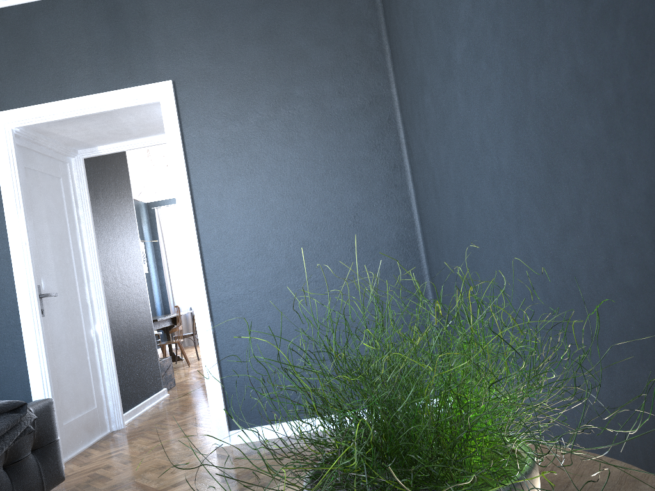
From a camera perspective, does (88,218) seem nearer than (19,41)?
No

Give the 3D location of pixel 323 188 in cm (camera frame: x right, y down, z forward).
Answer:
(-3, -40, 349)

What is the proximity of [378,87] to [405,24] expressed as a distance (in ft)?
2.39

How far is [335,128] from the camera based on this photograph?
350cm

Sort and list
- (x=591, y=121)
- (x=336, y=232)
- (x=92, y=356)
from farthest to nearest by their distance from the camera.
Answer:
(x=92, y=356)
(x=336, y=232)
(x=591, y=121)

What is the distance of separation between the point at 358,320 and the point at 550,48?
2.49m

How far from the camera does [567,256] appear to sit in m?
1.21

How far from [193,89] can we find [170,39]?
0.35 metres

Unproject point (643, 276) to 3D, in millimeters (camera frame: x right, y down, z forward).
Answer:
(503, 35, 903)

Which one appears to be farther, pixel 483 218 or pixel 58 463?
pixel 58 463

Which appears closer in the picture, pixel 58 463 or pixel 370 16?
pixel 58 463

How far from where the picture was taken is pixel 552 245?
128cm

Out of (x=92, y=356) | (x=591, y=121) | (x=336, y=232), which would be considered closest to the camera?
(x=591, y=121)

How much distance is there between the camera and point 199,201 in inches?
139

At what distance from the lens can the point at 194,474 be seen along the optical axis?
3002 mm

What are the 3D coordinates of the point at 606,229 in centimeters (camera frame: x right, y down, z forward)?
(49, -4, 100)

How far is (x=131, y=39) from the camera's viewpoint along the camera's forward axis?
3569 millimetres

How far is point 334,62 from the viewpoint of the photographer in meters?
3.51

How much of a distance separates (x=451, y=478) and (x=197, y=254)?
3.08 metres

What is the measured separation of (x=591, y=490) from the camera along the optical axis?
694mm

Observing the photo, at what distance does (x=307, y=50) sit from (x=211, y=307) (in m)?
1.70

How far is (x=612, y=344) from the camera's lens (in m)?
1.06

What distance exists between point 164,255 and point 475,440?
11.2 metres
